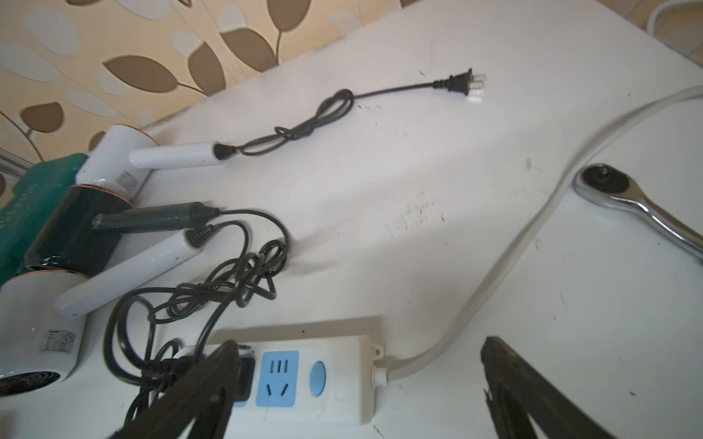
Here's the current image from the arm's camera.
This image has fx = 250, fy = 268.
Does the plug at (467, 81) fail to be nearer the lens than the ratchet wrench at (606, 186)?
[A] no
[B] yes
[B] yes
If you ran a tape measure from the lens to each object, which of the plug at (467, 81) or the ratchet wrench at (606, 186) would give the larger reading?
[A] the ratchet wrench
[B] the plug
[B] the plug
Drawing a vertical divider line midway between the ratchet wrench at (606, 186) and the plug at (467, 81), which side of it is the plug at (467, 81) on, right or left?
[A] left
[B] right
[A] left
To crop this photo so the ratchet wrench at (606, 186) is cut out but the plug at (467, 81) stays in, which side should be trimmed: right or left?
[A] right
[B] left
[A] right
